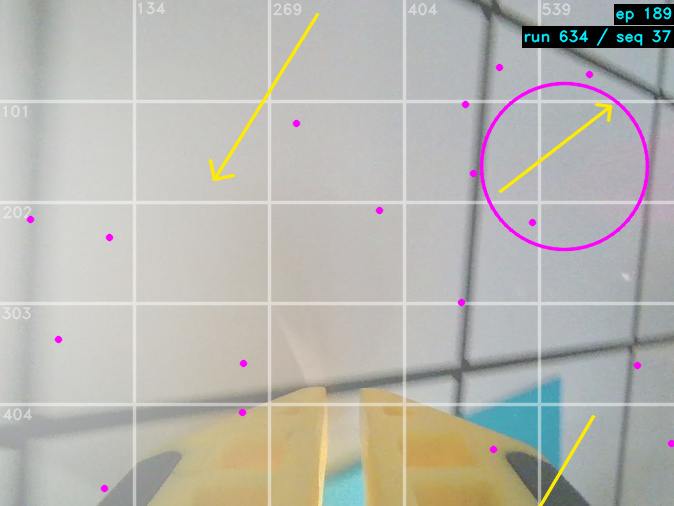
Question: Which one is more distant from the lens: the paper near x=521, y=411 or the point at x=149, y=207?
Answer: the paper near x=521, y=411

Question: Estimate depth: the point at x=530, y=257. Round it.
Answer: 5 inches

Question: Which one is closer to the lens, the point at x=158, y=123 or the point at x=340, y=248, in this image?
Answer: the point at x=158, y=123

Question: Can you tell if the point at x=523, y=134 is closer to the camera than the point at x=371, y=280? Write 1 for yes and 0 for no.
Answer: 0

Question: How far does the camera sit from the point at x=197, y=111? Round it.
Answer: 3 inches

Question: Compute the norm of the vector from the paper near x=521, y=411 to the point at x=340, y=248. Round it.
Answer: 3 inches

